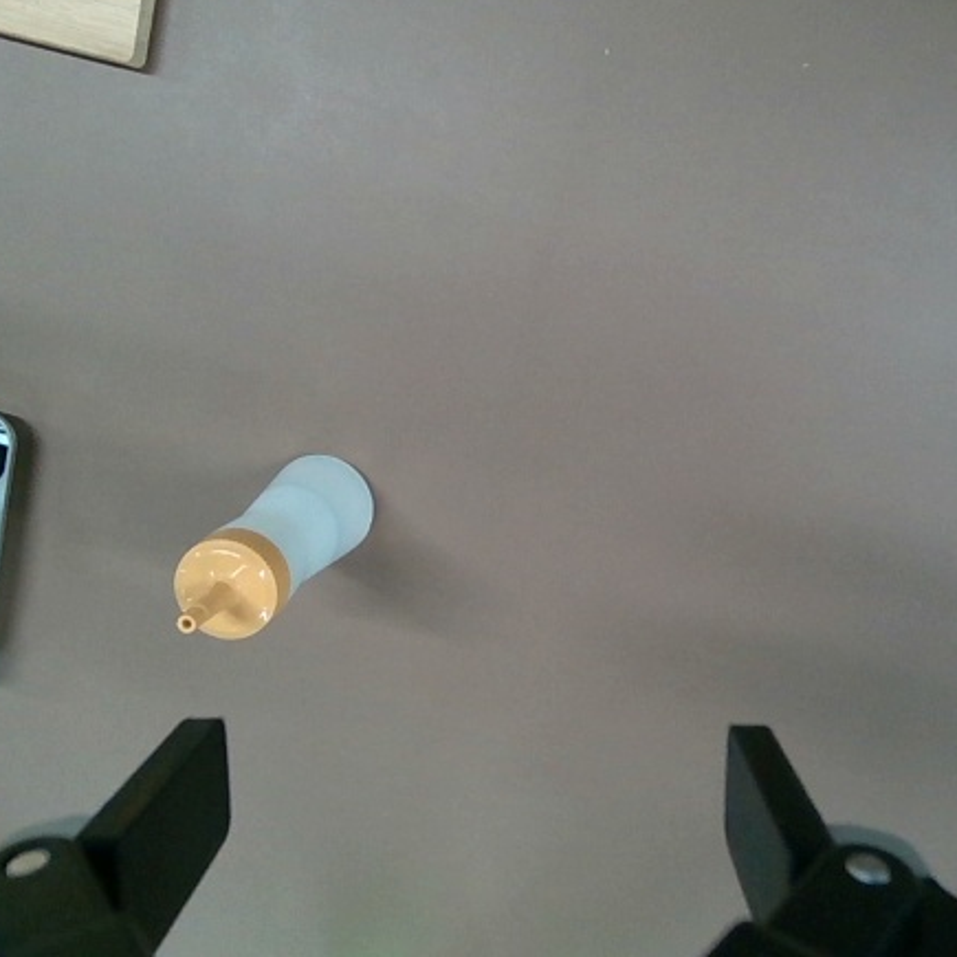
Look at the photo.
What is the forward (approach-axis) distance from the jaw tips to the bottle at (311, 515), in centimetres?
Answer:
Close to 32.8 centimetres.
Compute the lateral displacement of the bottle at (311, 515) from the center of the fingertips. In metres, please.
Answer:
Best guess: 0.118 metres to the left.
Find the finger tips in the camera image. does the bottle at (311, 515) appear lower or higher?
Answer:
The bottle at (311, 515) is higher in the camera image.
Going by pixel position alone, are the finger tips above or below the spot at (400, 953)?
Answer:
In the camera image, the finger tips are above the spot at (400, 953).
